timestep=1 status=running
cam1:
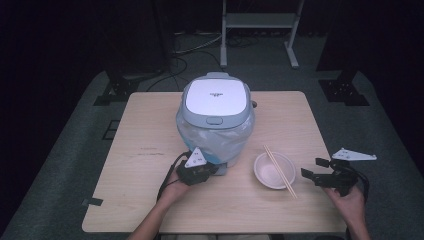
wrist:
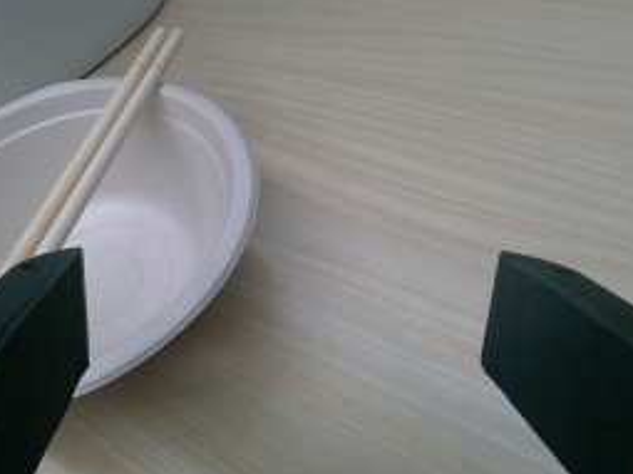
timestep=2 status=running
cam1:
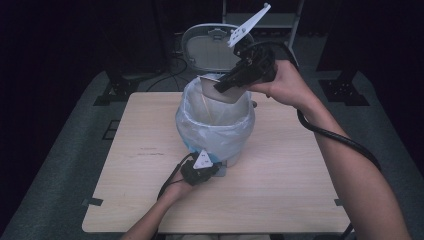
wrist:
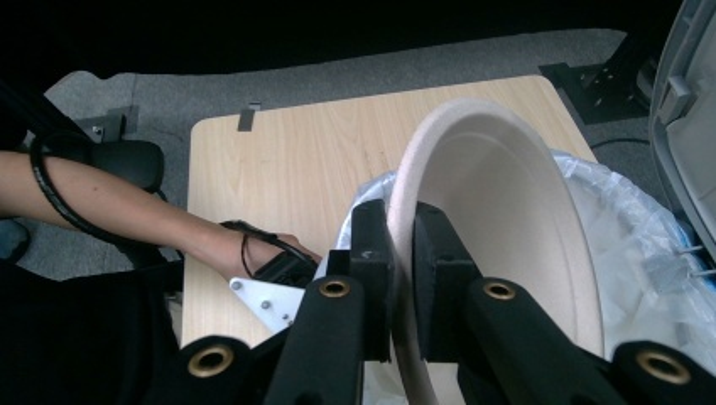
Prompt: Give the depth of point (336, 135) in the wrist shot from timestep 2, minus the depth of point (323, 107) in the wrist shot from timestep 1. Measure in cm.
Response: 32.1

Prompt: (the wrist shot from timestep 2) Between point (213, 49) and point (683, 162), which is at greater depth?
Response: point (213, 49)

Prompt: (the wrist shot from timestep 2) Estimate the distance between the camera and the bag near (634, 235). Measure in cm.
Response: 22.9

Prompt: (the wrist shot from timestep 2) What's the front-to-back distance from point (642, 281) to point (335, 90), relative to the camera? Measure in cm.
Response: 123.3

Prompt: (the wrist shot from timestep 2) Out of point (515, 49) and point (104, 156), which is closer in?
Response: point (104, 156)

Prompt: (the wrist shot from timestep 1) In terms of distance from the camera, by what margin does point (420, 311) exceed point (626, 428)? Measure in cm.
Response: 10.4

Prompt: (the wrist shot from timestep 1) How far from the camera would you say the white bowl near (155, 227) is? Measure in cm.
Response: 20.7

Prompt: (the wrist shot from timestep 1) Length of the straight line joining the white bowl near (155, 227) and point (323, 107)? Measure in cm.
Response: 9.4

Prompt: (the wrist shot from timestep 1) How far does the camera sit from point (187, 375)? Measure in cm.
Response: 16.9

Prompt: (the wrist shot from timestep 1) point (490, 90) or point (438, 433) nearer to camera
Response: point (438, 433)

